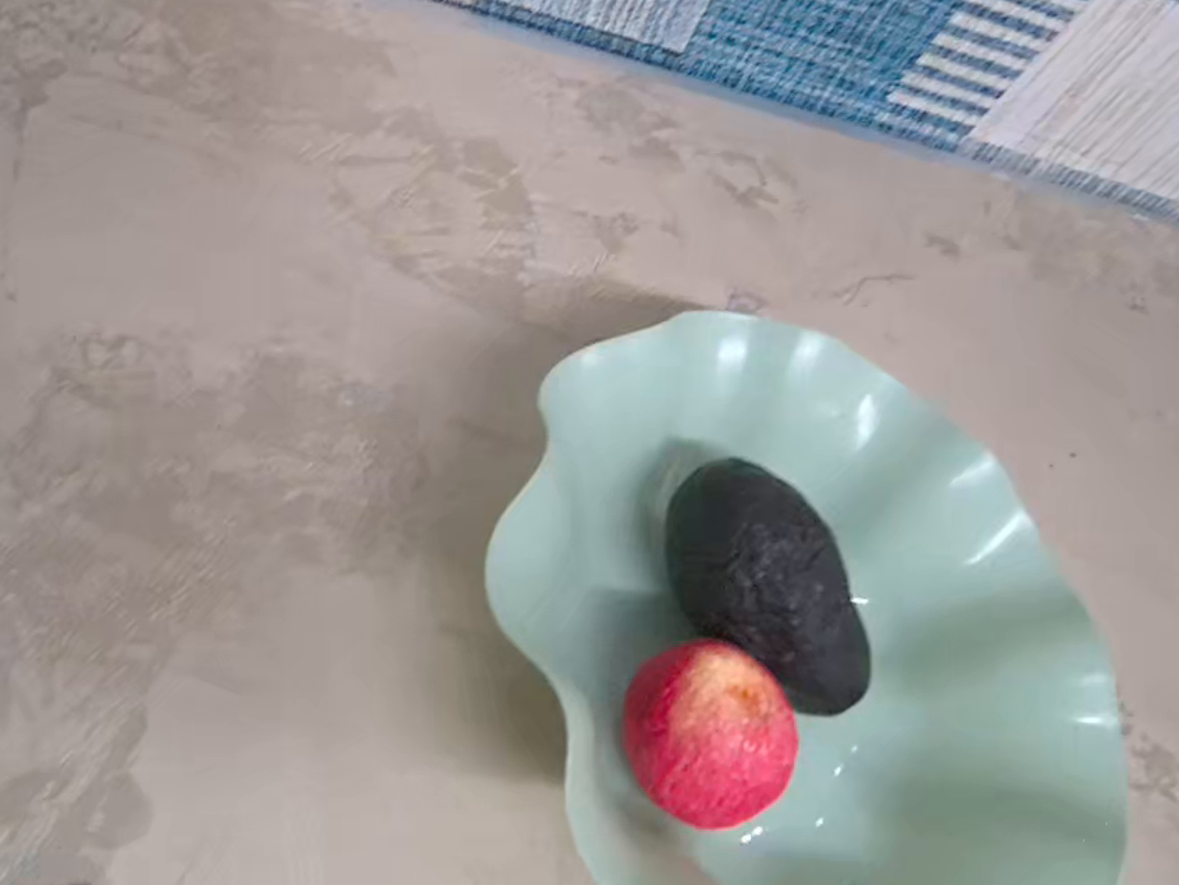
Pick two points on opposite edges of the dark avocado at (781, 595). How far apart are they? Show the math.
Physical size ≈ 8.9 cm
Opposite edges: (677, 491), (868, 682)
Size in pixels = √((868 - 677)² + (682 - 491)²) = 270 px
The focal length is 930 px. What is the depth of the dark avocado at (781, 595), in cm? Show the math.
Depth = focal length × physical size / size in pixels = 930 × 8.9 / 270 = 30.7 cm
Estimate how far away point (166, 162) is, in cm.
39.6
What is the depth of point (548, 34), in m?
0.55
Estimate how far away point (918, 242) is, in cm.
53.3
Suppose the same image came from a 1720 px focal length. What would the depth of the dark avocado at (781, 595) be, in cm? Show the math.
Depth = focal length × physical size / size in pixels = 1720 × 8.9 / 270 = 56.7 cm
